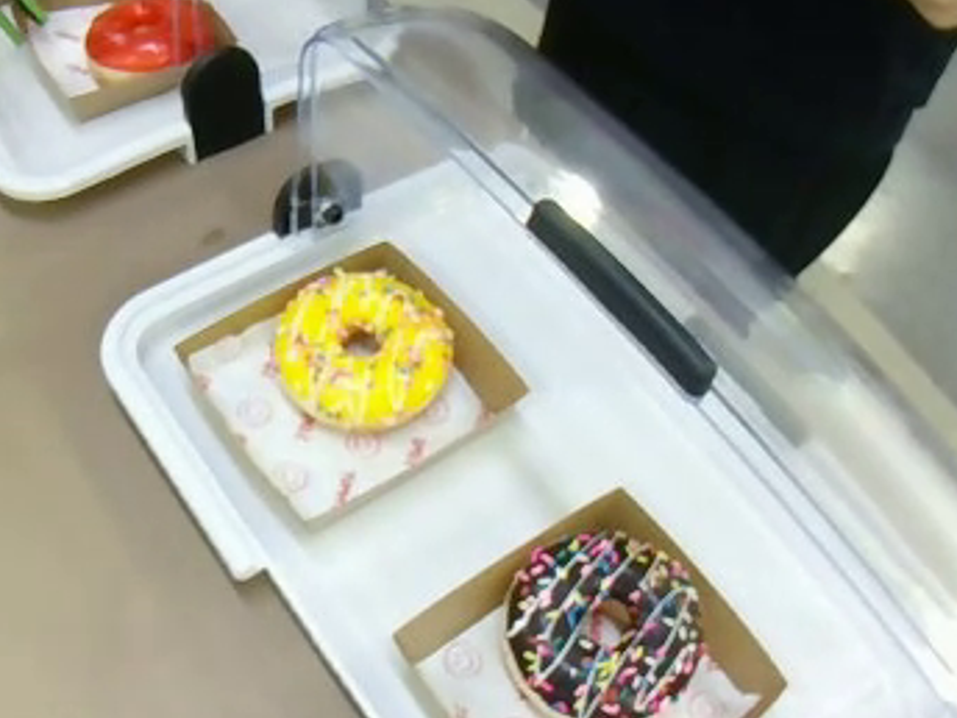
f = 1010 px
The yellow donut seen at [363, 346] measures 9 cm across.
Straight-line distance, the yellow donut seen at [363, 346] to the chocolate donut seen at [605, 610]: 19 cm.
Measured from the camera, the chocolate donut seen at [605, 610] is 45 cm away.
